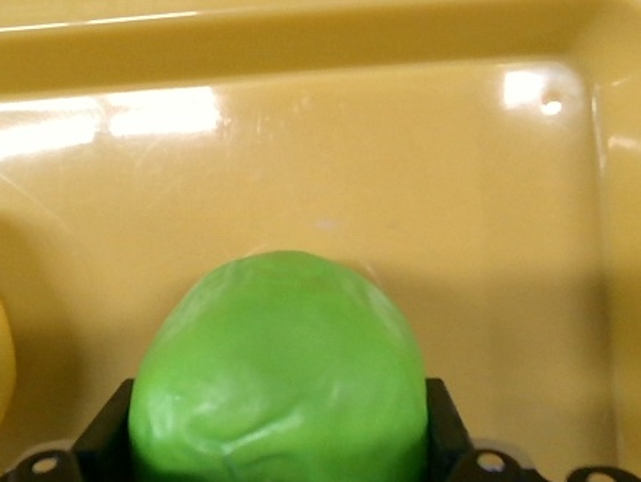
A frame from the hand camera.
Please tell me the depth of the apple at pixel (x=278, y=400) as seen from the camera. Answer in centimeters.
11.3 centimeters
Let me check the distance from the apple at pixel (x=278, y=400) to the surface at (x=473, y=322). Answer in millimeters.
96 millimeters
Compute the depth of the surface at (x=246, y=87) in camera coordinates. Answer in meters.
0.185 meters
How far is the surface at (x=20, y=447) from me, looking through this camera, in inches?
7.5 inches
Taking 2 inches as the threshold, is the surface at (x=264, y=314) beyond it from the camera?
yes
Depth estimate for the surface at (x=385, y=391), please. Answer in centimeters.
12.2 centimeters
